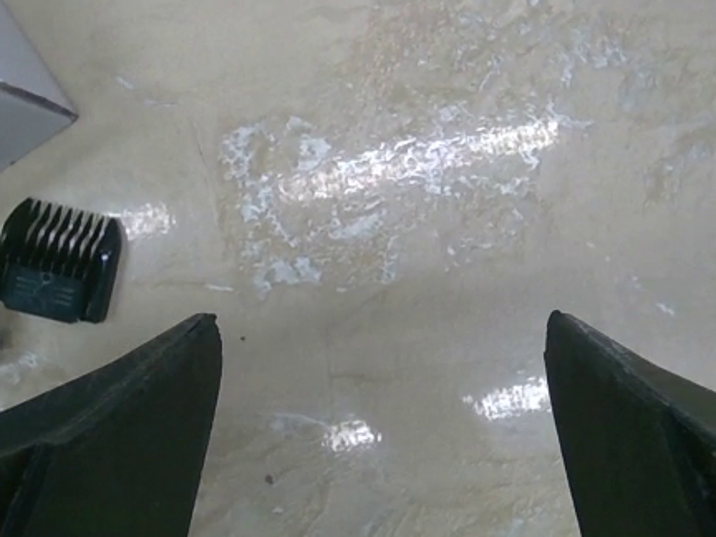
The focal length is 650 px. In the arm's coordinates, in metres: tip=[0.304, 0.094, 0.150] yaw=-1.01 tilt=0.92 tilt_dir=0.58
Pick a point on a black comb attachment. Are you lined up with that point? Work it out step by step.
Black comb attachment: at (57, 261)
Spot straight below the gripper: (391, 306)
Gap right in the picture: about -0.143 m
Gap up in the picture: about 0.019 m
Picture right, in the arm's axes = (cos(yaw), sin(yaw)) = (cos(-1.01), sin(-1.01)) = (0.532, -0.847)
Picture up, in the arm's axes = (-sin(yaw), cos(yaw)) = (0.847, 0.532)
Move = gap right * picture right + gap up * picture up = -0.143 * (0.532, -0.847) + 0.019 * (0.847, 0.532) = (-0.060, 0.131) m
Goal = tip + move = (0.304, 0.094) + (-0.060, 0.131) = (0.244, 0.225) m
Distance to move = sqrt((-0.060)^2 + 0.131^2) = 0.144 m
Lined up (within 0.02 m)? 0.144 >= 0.02, so no
